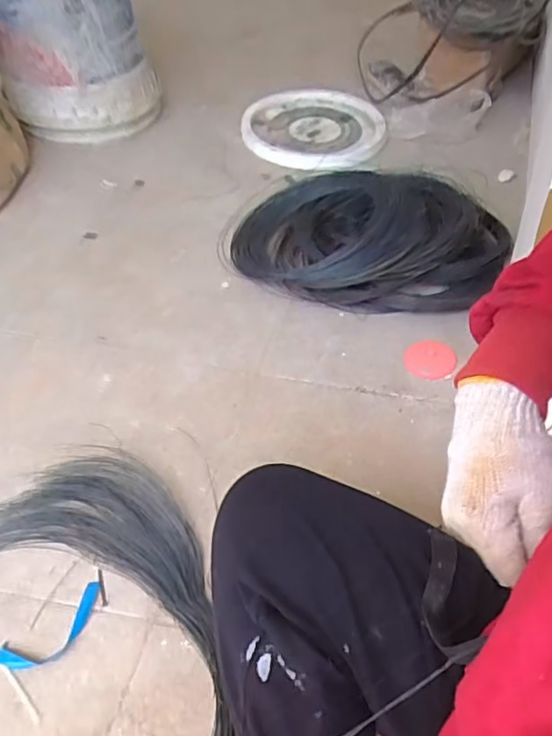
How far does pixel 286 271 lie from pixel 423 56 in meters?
0.792

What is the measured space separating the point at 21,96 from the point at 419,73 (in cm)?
80.4

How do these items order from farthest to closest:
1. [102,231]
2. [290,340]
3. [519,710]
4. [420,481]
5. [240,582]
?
1. [102,231]
2. [290,340]
3. [420,481]
4. [240,582]
5. [519,710]

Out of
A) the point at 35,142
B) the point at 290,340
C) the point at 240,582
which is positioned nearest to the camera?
the point at 240,582

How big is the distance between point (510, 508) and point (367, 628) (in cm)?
18.0

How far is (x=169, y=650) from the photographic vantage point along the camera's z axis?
0.615m

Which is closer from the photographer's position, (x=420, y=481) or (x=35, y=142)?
(x=420, y=481)

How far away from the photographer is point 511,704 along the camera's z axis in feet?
0.818

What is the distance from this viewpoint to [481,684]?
10.92 inches

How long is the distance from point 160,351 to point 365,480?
1.160 ft

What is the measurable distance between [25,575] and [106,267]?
0.510 metres

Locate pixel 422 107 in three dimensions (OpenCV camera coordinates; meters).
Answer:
(0.332, -0.528, 1.356)

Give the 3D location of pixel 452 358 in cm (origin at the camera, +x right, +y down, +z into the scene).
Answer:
(27.3, -0.7, 87.8)

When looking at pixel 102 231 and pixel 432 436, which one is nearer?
pixel 432 436

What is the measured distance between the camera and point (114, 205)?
3.826 feet

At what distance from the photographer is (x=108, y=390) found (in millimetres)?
861

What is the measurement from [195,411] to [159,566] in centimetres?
22.3

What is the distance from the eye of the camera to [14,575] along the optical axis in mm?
699

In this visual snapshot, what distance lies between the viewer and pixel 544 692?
9.19 inches

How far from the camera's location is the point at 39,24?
1.155 m

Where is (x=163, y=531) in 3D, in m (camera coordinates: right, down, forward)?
(-0.124, 0.201, 0.711)

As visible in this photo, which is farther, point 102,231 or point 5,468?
point 102,231

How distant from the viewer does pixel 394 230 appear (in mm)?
997
